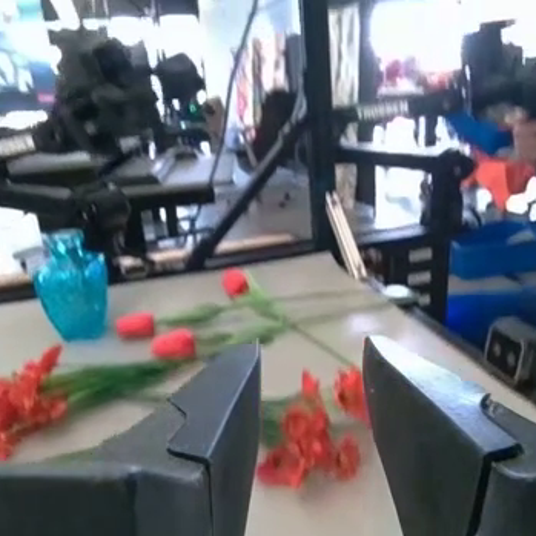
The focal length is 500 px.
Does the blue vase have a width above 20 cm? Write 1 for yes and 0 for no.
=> 0
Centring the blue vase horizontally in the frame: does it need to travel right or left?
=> right
